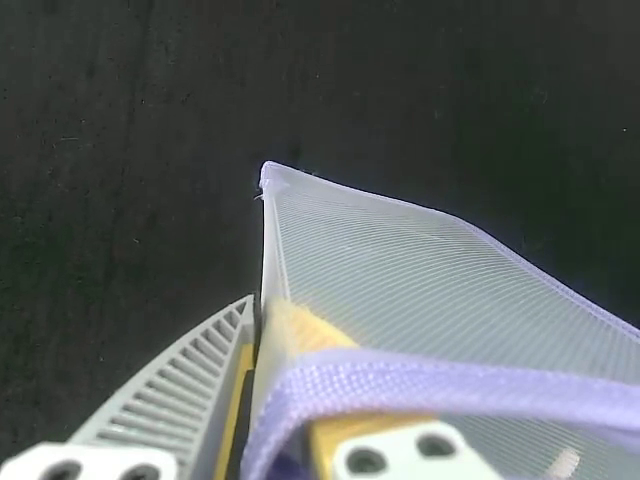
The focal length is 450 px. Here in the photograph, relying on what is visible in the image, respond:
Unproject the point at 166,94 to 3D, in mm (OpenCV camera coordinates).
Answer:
(-61, -59, 194)

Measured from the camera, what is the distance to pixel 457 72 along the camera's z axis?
0.199 meters

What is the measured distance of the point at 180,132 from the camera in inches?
7.74

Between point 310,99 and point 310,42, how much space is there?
2.3cm

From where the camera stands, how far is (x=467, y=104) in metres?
0.202

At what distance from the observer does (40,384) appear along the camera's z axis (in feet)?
0.682

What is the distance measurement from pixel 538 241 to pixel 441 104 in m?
0.079

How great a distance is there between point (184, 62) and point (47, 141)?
2.63 inches

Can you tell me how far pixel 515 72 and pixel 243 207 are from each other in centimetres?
13.4

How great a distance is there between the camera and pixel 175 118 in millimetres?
195

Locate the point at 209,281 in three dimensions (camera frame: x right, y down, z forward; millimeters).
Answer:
(-46, 22, 208)

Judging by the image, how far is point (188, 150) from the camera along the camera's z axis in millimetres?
198

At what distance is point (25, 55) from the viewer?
7.36 inches

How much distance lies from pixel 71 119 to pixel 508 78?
0.189 m

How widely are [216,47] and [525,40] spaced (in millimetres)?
133

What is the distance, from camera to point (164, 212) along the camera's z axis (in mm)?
201

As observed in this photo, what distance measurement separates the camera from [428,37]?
19.6 cm

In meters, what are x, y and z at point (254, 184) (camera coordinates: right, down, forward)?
(-0.025, -0.022, 0.203)
